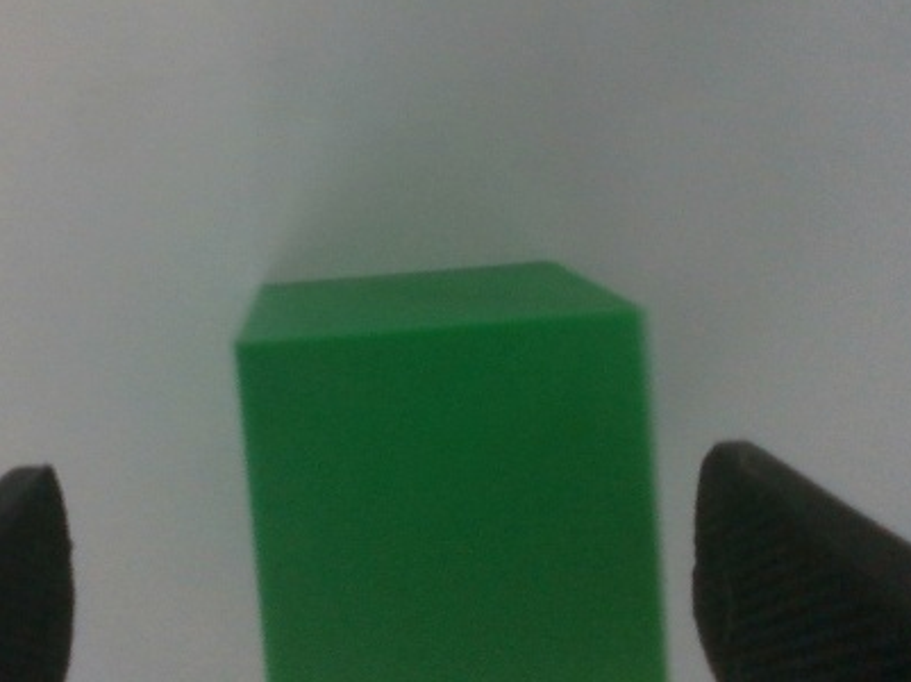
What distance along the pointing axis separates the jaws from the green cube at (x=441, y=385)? Around 0.7 inches to go.
